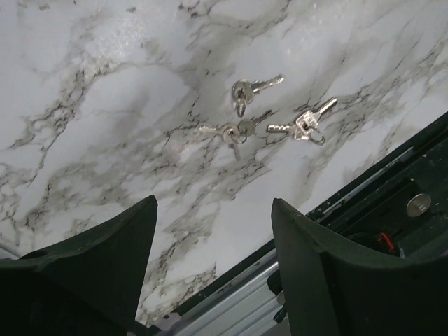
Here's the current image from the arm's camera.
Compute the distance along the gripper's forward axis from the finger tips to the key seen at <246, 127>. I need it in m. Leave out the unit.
0.098

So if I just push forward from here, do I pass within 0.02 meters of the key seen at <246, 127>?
no

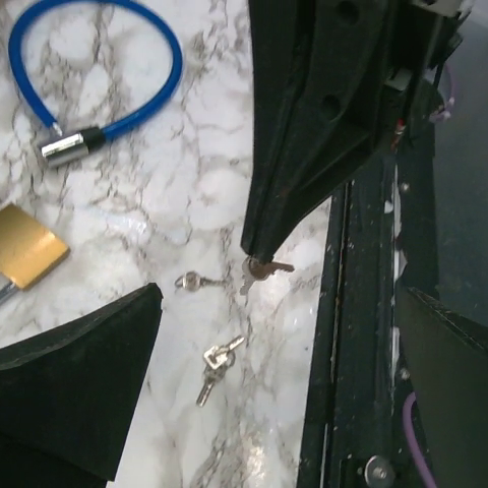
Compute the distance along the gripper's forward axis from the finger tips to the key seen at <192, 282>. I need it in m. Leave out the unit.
0.143

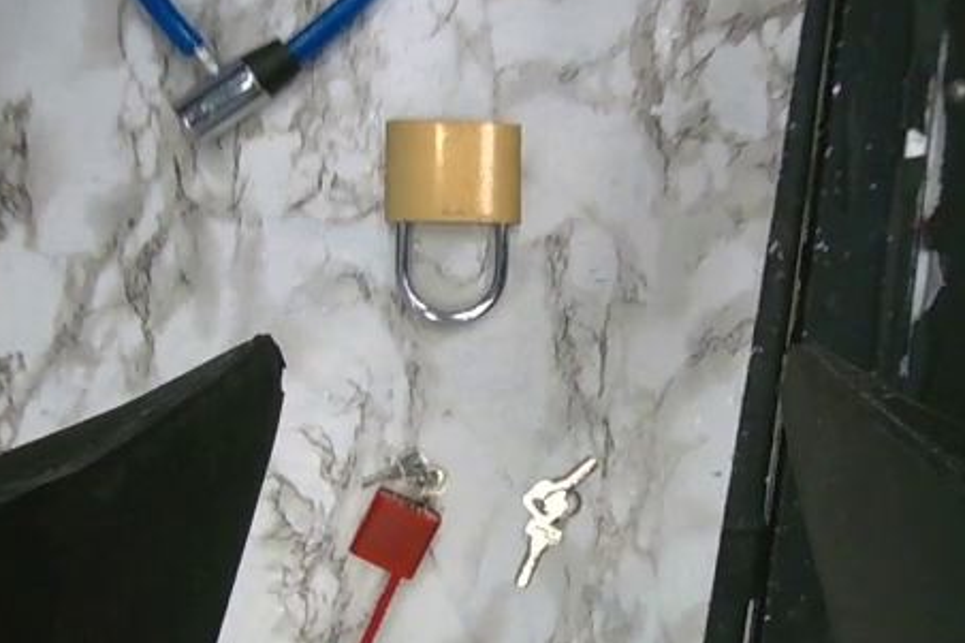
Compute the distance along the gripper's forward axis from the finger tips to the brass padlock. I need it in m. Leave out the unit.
0.212

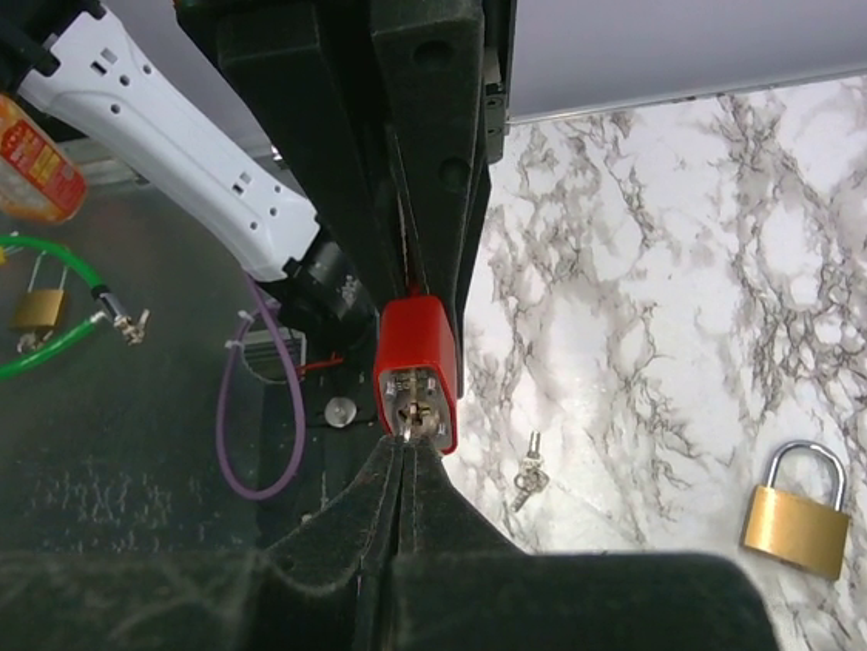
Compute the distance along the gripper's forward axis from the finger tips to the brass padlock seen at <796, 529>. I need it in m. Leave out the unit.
0.113

